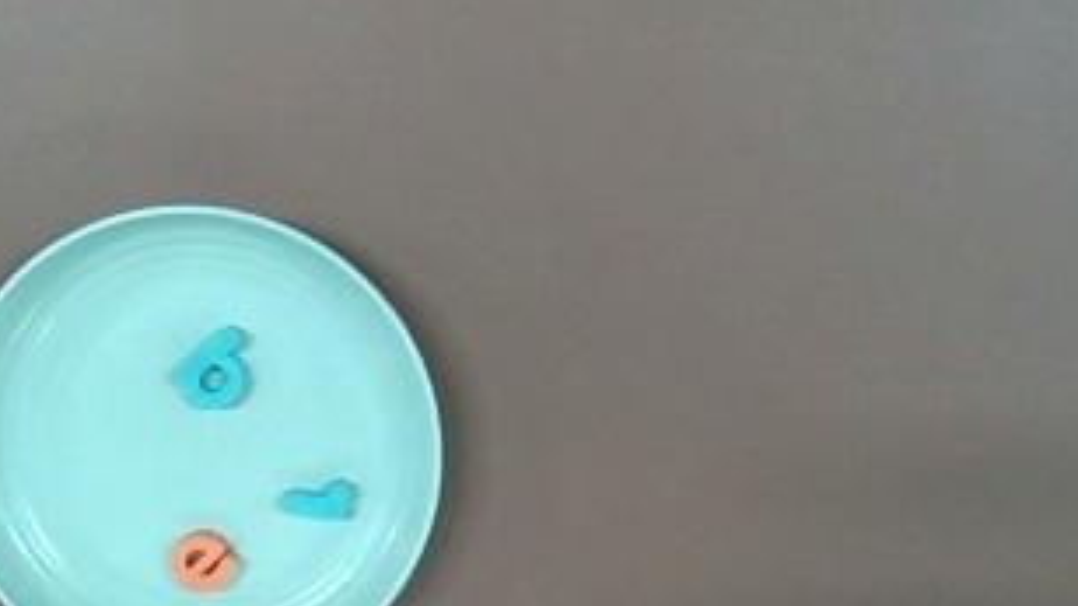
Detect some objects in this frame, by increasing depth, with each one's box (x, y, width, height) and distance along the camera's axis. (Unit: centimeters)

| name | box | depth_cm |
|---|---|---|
| blue plastic letter | [172, 326, 80, 84] | 54.9 |
| blue plastic letter | [280, 480, 77, 42] | 55.4 |

